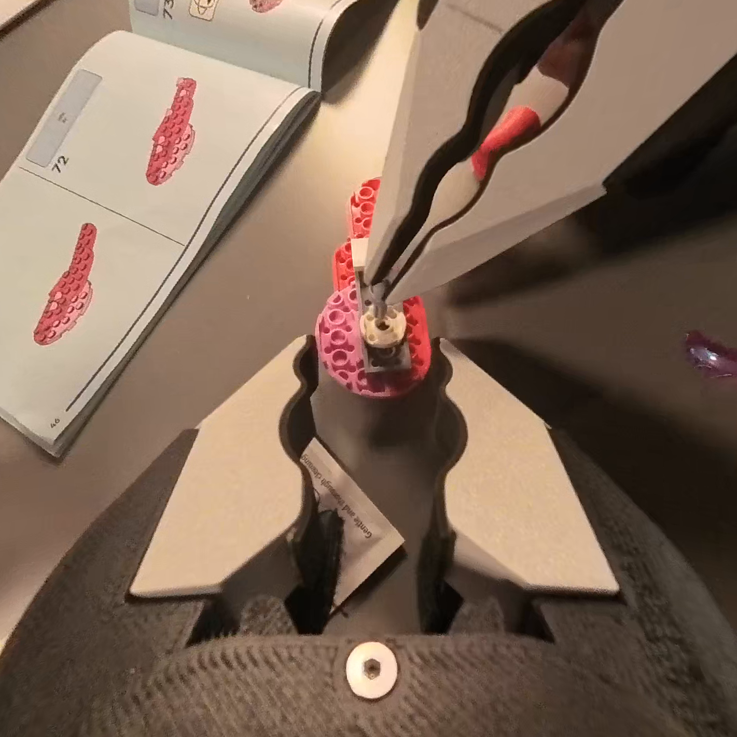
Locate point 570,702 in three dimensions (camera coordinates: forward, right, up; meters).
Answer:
(0.045, 0.023, -0.038)

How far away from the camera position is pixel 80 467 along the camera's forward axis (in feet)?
0.531

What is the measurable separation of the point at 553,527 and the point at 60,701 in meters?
0.073

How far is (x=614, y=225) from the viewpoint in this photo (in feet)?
0.525

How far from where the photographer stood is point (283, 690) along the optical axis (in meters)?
0.047

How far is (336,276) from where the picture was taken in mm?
157

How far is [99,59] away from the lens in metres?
0.225

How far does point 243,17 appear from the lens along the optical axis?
211mm

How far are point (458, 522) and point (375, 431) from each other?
0.257 feet

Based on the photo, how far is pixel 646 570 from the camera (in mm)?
63

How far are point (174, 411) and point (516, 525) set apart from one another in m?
0.138

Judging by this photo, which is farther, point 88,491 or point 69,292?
point 69,292

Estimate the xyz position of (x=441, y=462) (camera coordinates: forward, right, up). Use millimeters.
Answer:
(141, 25, -33)

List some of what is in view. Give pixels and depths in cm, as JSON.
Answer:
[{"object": "pink-and-red plate build", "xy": [343, 351], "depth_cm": 14.5}, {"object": "small grey pin", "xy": [378, 300], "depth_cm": 13.5}]

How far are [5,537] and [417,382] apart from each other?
0.164 m

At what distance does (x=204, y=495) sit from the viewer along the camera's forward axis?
3.04 inches

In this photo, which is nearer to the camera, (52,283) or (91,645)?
(91,645)

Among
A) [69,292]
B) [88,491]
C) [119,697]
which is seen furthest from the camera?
[69,292]
